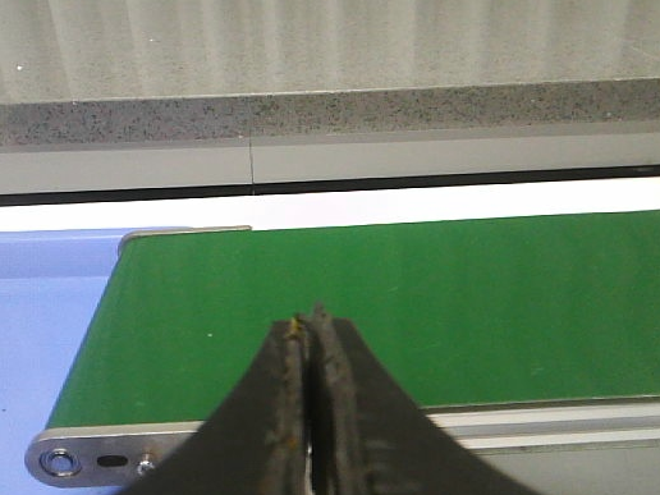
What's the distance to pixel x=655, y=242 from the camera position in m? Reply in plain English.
That's 0.354m.
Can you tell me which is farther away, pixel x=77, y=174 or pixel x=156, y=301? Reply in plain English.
Looks like pixel x=77, y=174.
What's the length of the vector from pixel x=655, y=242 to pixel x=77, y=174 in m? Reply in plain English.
It's about 0.453m.
